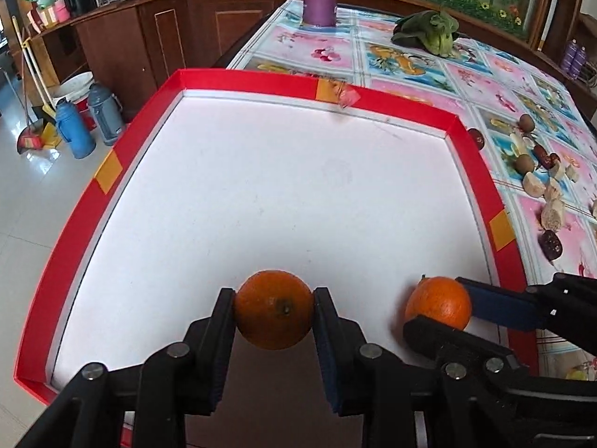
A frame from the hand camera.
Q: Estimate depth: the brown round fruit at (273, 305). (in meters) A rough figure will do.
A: About 0.10 m from the camera.
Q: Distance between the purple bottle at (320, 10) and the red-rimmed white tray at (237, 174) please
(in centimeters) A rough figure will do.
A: Roughly 41 cm.
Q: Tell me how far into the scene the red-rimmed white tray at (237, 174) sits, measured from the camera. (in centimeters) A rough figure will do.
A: Depth: 18 cm.
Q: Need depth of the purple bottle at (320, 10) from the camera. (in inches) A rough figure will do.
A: Depth: 15 in.
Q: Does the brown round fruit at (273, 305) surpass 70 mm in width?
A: nope
